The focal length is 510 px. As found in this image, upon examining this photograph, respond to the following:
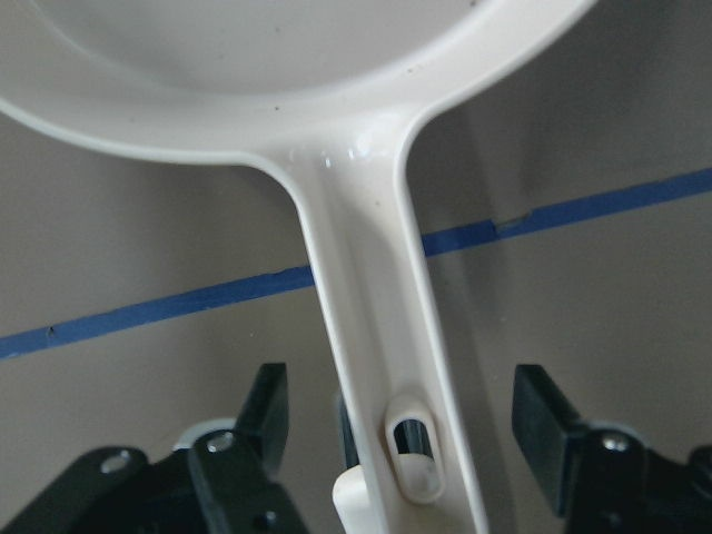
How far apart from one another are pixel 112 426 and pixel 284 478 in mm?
79

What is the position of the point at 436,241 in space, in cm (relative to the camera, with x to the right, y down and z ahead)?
(3.1, -1.0, 20.9)

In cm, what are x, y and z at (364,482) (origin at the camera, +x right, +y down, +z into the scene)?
(0.1, 6.4, 15.2)

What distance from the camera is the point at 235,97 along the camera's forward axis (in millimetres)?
186

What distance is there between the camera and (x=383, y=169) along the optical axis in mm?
145

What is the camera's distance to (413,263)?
0.472 feet

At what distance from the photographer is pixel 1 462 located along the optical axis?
228 millimetres

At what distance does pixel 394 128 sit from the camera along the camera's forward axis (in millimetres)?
146

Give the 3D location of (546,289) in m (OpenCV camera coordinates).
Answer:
(0.078, 0.010, 0.217)

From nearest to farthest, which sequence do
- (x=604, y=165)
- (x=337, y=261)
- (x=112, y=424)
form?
1. (x=337, y=261)
2. (x=604, y=165)
3. (x=112, y=424)

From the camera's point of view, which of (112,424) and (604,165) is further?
(112,424)

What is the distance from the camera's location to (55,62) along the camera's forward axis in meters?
0.170

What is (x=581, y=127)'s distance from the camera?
20.0 centimetres

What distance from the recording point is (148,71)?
0.183 metres

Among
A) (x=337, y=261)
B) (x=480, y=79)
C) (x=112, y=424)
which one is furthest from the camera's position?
(x=112, y=424)

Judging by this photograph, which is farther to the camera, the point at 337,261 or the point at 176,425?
the point at 176,425

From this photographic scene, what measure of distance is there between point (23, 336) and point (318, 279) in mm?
148

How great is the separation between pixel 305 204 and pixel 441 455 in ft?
0.264

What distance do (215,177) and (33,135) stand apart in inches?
2.68

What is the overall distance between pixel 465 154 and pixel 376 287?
8.2cm

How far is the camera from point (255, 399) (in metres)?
0.124

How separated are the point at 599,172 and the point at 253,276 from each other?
14.5cm

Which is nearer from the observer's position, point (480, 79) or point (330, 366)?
point (480, 79)
